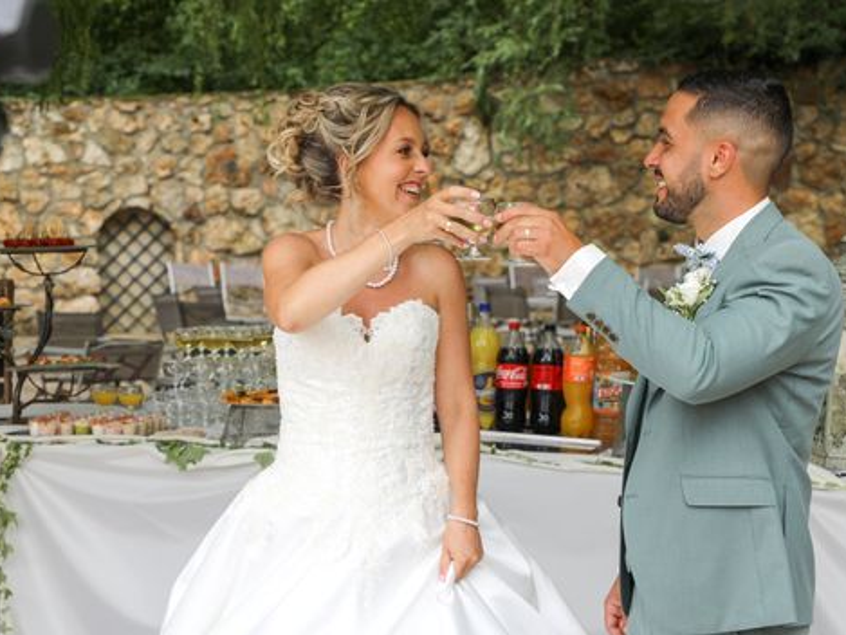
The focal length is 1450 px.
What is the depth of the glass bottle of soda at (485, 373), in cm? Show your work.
Endpoints: (485, 301), (485, 430)
Actual size ~ 32.1 cm
Size in the image = 430 - 301 = 129 px
Depth = focal length * actual size / size in the image = 1450 * 32.1 / 129 = 360.8 cm
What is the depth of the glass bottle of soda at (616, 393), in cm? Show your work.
Endpoints: (606, 340), (604, 448)
Actual size ~ 26.3 cm
Size in the image = sqrt((606 - 604)**2 + (448 - 340)**2) = 108 px
Depth = focal length * actual size / size in the image = 1450 * 26.3 / 108 = 353.1 cm
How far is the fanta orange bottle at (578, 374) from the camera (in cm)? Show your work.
Endpoints: (579, 323), (577, 438)
Actual size ~ 27.8 cm
Size in the image = sqrt((579 - 577)**2 + (438 - 323)**2) = 115 px
Depth = focal length * actual size / size in the image = 1450 * 27.8 / 115 = 350.5 cm
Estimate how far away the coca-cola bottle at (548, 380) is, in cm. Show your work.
Endpoints: (546, 324), (546, 434)
Actual size ~ 27.1 cm
Size in the image = 434 - 324 = 110 px
Depth = focal length * actual size / size in the image = 1450 * 27.1 / 110 = 357.2 cm
